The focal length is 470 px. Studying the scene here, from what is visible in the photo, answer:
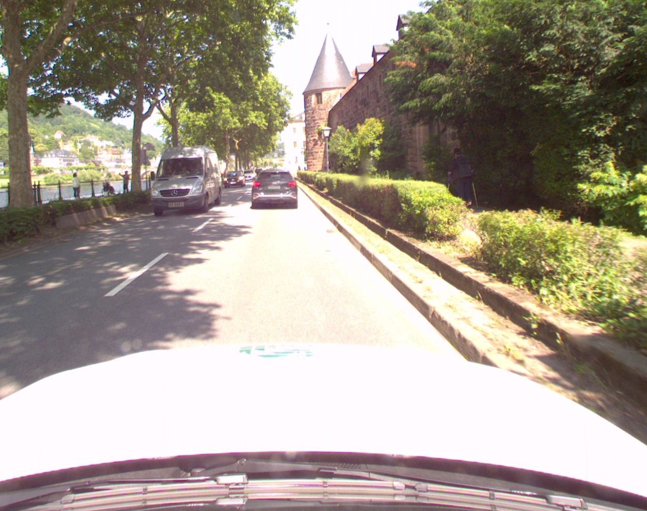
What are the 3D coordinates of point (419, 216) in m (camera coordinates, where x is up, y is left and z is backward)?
(0.66, -1.54, -7.94)

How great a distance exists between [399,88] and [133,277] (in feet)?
34.3

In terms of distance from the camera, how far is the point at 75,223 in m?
13.5

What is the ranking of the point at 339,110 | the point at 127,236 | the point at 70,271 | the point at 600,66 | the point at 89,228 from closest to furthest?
the point at 70,271, the point at 600,66, the point at 127,236, the point at 89,228, the point at 339,110

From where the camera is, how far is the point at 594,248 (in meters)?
4.61

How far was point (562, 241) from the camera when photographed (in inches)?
173

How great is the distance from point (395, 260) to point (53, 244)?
830 cm

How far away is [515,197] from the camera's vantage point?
550 inches

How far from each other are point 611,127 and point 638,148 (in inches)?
27.0

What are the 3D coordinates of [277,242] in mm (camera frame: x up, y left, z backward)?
(285, 1000, -9811)

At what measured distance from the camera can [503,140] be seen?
12.8 meters

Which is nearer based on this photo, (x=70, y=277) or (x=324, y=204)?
(x=70, y=277)

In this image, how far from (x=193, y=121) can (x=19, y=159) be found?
45.4 m

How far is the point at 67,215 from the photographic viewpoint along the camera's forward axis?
13.0 m

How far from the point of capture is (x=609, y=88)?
9.48m

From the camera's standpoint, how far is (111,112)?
37.3m

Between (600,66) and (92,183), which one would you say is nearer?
(600,66)

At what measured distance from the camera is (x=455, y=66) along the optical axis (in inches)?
473

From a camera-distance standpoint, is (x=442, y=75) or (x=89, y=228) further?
(x=89, y=228)

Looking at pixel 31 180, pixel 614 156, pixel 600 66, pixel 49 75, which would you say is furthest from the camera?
pixel 49 75

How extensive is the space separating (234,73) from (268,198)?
72.3ft

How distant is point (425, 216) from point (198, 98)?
38.8 m

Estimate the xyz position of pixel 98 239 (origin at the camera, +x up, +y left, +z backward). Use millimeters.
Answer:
(336, 5507, -10964)
